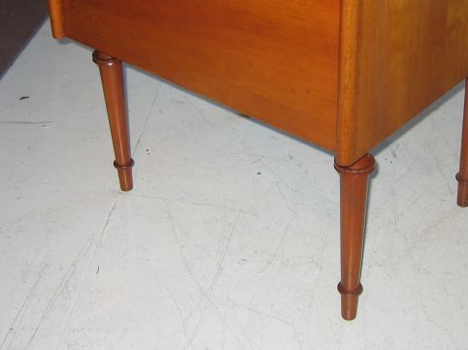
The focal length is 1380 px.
### Which is the far one, the turned wooden leg located at (351, 230) or point (61, 94)?
A) point (61, 94)
B) the turned wooden leg located at (351, 230)
A

### Which is the far one, point (445, 149) or point (294, 33)?
A) point (445, 149)
B) point (294, 33)
A

### How far is point (351, 30) from me, looking through this camera?
A) 1.7 metres
B) 3.0 metres
A

### distance from point (351, 30) to the turned wooden leg located at (351, 230)?
A) 0.3 metres
B) 0.6 metres
A

